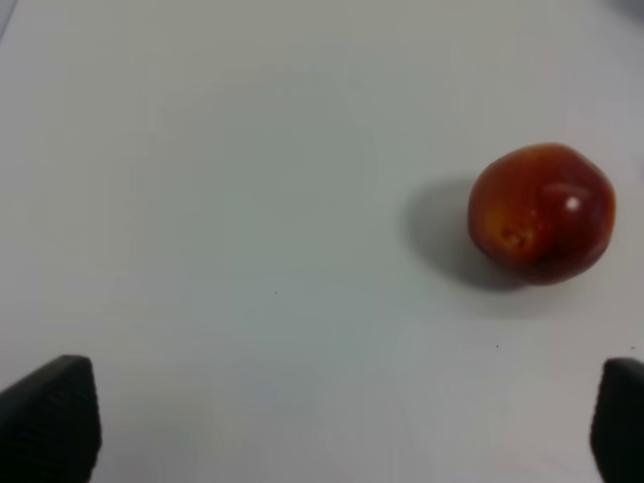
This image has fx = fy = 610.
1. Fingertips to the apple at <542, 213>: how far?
It's 21.7 cm.
